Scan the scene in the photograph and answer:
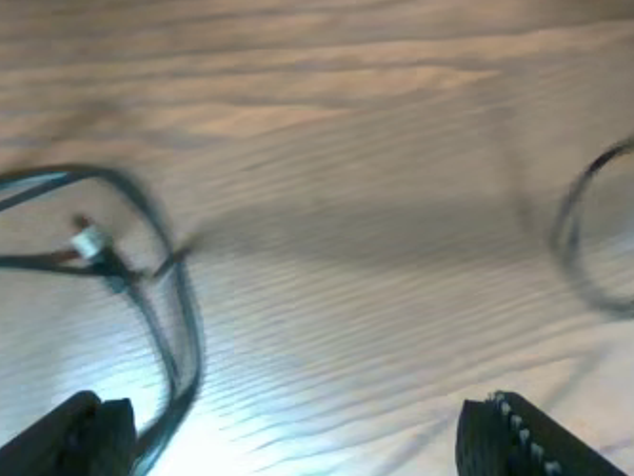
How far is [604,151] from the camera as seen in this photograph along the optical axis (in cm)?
39.3

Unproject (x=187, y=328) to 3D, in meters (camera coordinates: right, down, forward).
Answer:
(-0.064, 0.044, 0.306)

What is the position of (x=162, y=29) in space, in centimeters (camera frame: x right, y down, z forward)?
(-7.6, -10.3, 29.9)

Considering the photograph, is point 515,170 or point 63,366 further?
point 515,170

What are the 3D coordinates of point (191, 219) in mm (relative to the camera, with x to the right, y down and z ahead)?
(-62, -9, 305)

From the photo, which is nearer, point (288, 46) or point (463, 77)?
point (288, 46)

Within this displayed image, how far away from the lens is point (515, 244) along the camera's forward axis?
1.215 ft

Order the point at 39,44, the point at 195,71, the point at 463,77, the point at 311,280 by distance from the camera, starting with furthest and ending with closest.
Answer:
the point at 463,77
the point at 311,280
the point at 195,71
the point at 39,44

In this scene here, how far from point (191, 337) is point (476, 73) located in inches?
8.65

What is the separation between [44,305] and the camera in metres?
0.283

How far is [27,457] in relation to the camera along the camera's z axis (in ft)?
0.240

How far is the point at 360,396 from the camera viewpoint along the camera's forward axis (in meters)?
0.338

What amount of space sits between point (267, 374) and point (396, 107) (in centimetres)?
16.0

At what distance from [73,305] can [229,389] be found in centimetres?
8.7

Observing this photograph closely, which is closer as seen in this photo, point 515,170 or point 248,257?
point 248,257

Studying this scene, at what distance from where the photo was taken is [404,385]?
347 millimetres

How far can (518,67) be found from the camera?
370 mm

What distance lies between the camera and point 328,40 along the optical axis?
12.95 inches

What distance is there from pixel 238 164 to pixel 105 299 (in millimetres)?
92

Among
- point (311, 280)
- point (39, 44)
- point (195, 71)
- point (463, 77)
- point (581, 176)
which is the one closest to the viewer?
point (39, 44)

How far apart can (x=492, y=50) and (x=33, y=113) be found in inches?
10.04

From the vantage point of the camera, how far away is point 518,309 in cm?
37.2

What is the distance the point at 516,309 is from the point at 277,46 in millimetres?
205
